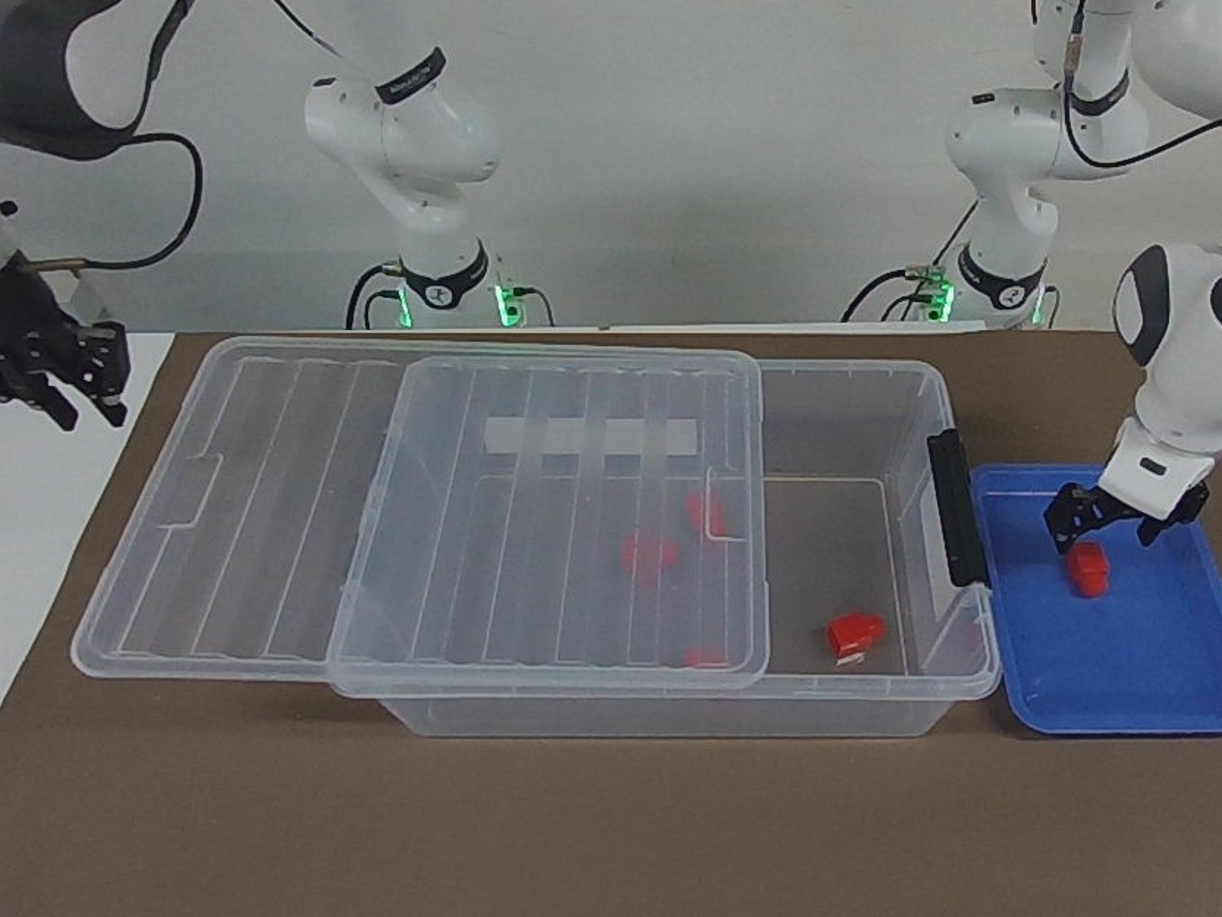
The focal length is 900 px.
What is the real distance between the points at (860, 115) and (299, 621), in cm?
136.1
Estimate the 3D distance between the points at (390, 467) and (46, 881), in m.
0.481
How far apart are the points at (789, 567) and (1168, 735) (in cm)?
42.5
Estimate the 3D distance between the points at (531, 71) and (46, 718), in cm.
122.2
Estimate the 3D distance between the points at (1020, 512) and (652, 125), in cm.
104.7
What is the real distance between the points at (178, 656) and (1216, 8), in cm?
99.7
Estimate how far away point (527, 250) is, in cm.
187.7
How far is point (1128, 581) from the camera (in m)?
1.019
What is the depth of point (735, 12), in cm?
150.4
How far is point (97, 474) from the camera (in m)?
1.086
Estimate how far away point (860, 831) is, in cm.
86.1
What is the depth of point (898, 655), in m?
0.966
